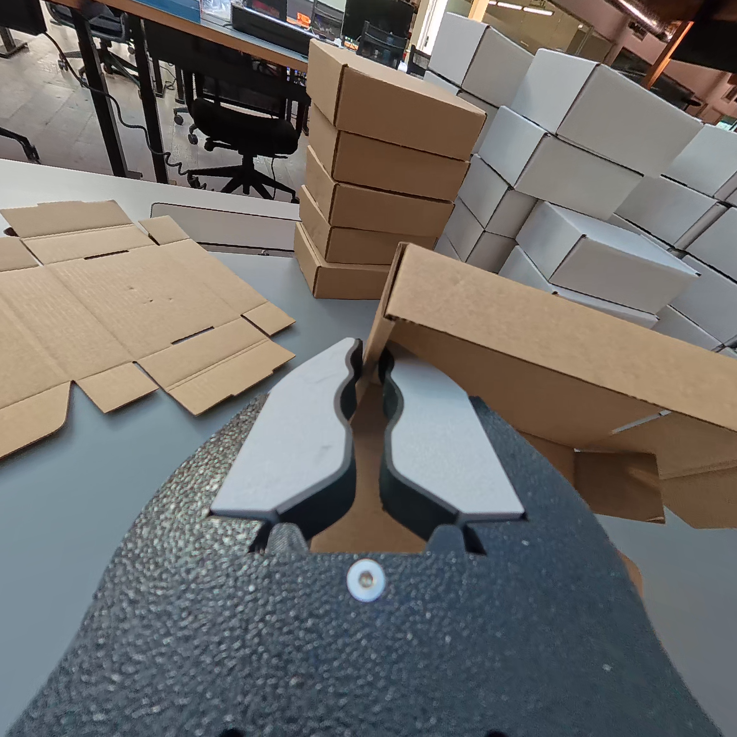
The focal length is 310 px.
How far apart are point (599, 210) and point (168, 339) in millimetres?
505

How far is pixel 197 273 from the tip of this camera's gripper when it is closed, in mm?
294

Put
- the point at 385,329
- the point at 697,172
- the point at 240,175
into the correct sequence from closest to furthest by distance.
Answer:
the point at 385,329 < the point at 697,172 < the point at 240,175

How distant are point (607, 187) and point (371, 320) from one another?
0.313 metres

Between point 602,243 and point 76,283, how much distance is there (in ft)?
1.651

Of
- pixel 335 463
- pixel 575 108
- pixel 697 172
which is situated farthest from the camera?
pixel 697 172

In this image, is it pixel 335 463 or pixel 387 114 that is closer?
pixel 335 463

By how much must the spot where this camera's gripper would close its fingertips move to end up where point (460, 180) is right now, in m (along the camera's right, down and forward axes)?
(0.104, -0.200, 0.203)

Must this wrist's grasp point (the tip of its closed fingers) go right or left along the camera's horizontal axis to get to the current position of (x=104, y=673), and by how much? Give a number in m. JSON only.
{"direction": "left", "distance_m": 0.034}

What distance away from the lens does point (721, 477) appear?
0.153 metres

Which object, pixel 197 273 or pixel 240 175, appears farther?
pixel 240 175

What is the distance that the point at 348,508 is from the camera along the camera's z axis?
76 mm

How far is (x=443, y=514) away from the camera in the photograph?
0.063m

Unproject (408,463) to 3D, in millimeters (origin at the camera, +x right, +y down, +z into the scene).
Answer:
(10, 22, 73)

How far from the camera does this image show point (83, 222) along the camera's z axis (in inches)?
13.28

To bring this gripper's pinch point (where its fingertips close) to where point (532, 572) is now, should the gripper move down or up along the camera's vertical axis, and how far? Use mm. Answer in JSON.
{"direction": "down", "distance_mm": 46}

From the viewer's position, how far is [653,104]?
294 millimetres

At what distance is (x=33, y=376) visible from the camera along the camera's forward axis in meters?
0.221

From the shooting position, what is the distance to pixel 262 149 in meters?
1.662

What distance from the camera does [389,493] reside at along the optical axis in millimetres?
74

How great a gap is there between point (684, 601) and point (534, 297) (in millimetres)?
329

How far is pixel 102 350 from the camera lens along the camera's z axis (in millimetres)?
250

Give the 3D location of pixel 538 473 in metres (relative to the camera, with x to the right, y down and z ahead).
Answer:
(0.039, 0.024, 0.071)

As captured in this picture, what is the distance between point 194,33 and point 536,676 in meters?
1.673

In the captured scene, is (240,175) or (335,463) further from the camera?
(240,175)

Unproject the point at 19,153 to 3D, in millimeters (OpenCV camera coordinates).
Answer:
(-1848, -1138, 1635)

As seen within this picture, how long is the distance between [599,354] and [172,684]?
0.123 metres
